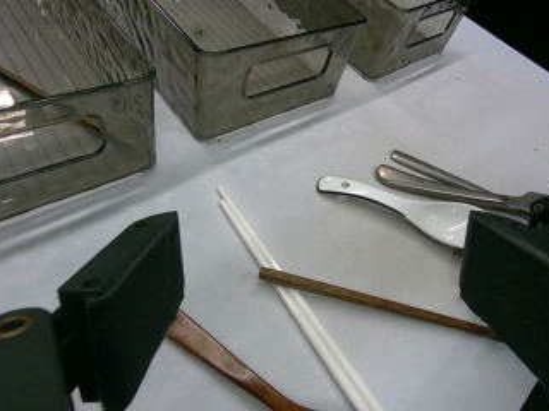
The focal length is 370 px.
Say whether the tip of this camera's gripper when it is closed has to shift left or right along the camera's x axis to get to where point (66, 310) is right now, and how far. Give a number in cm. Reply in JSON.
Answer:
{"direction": "left", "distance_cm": 5.1}

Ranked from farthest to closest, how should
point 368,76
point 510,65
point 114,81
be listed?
point 510,65
point 368,76
point 114,81

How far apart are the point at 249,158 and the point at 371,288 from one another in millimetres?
131

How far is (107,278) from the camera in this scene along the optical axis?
0.224 feet

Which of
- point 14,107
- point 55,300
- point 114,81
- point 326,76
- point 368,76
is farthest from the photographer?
point 368,76

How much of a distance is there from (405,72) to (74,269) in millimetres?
371

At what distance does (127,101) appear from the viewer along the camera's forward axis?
0.207 metres

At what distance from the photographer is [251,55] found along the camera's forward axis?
24.6 cm

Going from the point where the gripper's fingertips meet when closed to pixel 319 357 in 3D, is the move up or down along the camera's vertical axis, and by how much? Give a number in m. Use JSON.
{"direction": "down", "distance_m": 0.079}

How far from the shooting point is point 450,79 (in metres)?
0.419

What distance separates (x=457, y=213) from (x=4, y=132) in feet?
0.941

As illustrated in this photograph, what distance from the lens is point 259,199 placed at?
0.267 metres

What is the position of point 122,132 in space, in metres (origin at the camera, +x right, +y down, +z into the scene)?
(-0.089, -0.043, 0.222)

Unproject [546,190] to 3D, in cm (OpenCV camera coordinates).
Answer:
(25.7, -1.4, 33.6)

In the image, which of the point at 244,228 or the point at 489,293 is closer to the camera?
the point at 489,293

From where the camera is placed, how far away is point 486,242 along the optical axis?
0.276 ft

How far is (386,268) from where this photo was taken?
254mm

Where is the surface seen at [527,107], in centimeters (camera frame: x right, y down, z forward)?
(29.8, -11.6, 42.0)

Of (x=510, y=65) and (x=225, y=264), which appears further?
(x=510, y=65)

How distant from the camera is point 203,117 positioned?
0.268 metres

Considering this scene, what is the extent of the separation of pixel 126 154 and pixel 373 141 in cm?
20.4

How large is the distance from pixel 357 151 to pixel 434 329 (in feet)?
0.507

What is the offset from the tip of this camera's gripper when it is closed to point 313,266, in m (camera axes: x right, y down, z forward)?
(0.010, 0.032, 0.131)

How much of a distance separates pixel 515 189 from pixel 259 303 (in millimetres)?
264

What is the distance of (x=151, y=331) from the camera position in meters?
0.081

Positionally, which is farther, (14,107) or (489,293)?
(14,107)

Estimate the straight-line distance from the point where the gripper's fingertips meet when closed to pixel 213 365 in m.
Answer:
0.121
